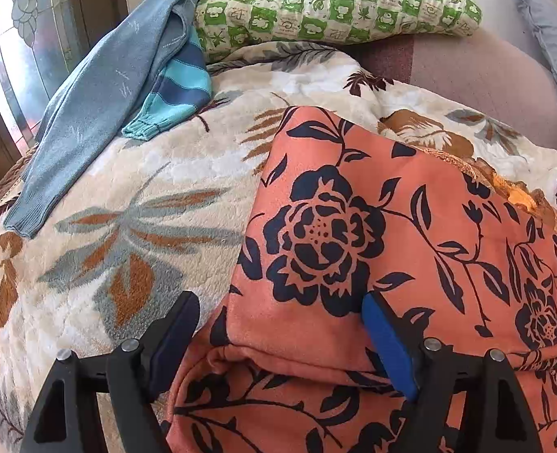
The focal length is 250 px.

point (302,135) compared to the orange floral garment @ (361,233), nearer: The orange floral garment @ (361,233)
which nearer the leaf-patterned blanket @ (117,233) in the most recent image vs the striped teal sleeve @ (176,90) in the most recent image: The leaf-patterned blanket
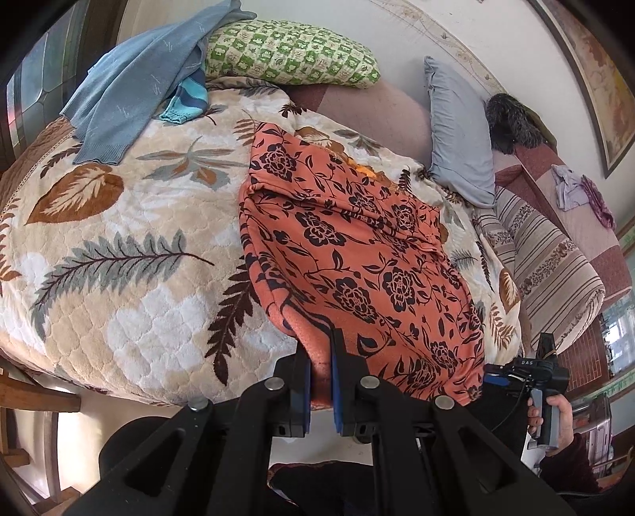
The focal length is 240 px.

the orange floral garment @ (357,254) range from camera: 34 cm
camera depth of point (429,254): 50 cm
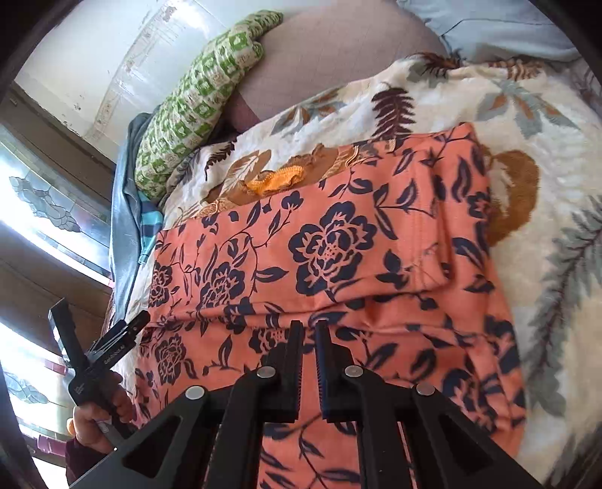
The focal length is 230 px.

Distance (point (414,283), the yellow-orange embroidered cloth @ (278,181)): 21 cm
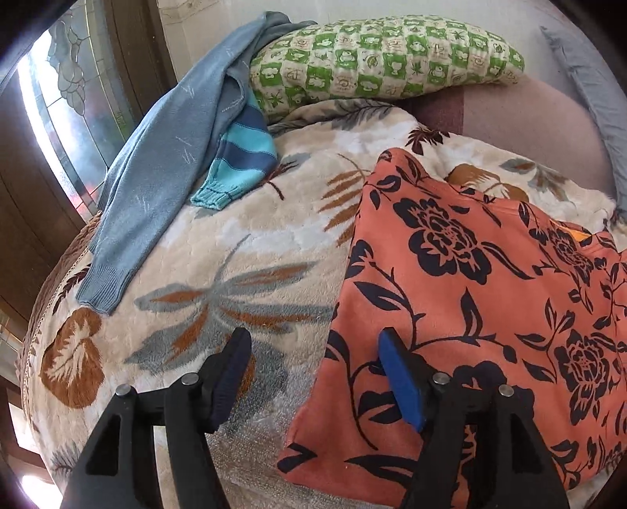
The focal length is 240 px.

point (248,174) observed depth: 27 cm
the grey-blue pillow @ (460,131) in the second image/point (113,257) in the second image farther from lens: The grey-blue pillow @ (460,131) in the second image
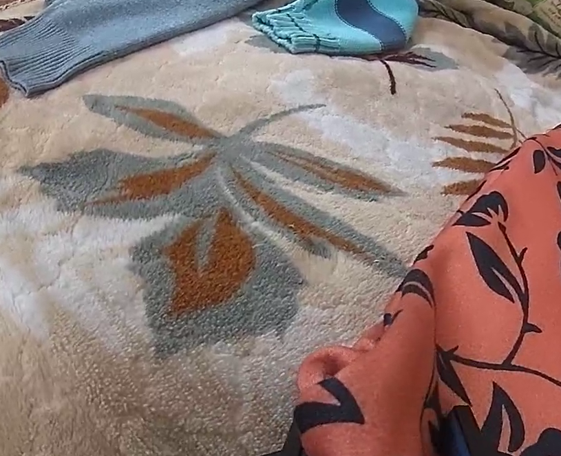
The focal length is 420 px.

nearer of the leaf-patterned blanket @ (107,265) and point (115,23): The leaf-patterned blanket @ (107,265)
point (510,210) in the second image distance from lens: 78 cm
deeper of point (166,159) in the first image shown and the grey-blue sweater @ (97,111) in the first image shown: The grey-blue sweater @ (97,111) in the first image shown
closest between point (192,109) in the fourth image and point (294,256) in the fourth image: Point (294,256) in the fourth image
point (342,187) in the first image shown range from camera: 13 cm
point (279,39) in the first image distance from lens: 31 cm
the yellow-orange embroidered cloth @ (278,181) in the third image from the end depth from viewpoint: 28 cm
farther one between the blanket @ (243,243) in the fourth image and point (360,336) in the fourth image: The blanket @ (243,243) in the fourth image
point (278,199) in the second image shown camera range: 34 cm
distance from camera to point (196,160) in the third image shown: 48 cm
